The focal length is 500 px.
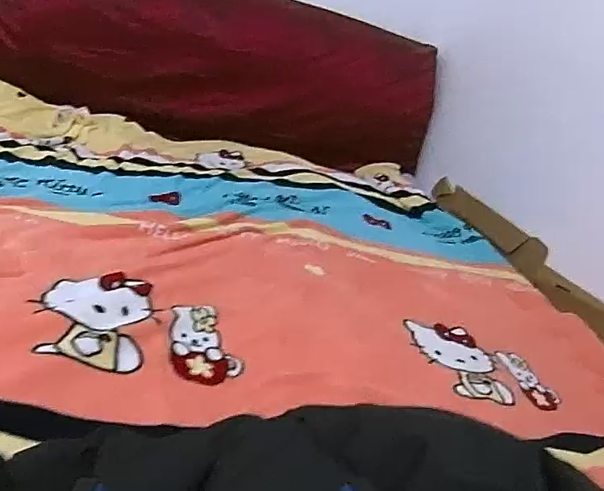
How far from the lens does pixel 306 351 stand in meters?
0.603

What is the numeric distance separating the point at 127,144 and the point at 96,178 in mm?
251

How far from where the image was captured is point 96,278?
0.597 meters

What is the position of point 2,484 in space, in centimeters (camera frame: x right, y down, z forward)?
(-15.4, 11.8, 19.9)

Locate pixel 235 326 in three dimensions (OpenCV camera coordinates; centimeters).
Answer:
(-8.3, 10.0, 61.0)

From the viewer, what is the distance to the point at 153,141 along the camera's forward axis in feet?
4.336

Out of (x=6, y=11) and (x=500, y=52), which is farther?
(x=500, y=52)

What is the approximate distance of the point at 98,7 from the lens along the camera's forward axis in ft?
4.129

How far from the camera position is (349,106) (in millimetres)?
1588

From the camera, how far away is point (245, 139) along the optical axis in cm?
151.2

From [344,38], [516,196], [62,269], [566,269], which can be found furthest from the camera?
[344,38]

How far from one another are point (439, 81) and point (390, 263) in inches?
39.31

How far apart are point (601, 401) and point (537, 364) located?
0.448 ft

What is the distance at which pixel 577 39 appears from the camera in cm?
110.5

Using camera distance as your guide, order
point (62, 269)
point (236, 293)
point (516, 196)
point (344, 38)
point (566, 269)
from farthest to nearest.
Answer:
1. point (344, 38)
2. point (516, 196)
3. point (566, 269)
4. point (236, 293)
5. point (62, 269)

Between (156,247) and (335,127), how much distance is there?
987mm

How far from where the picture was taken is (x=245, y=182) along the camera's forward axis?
1197 millimetres

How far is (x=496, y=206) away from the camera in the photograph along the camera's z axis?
54.56 inches

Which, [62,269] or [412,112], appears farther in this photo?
[412,112]

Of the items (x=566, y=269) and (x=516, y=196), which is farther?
(x=516, y=196)

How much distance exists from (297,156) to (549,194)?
0.777 metres

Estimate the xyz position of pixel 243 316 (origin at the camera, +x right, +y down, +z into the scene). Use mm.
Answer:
(-75, 91, 633)

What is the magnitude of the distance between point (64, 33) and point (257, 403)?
1.262 meters
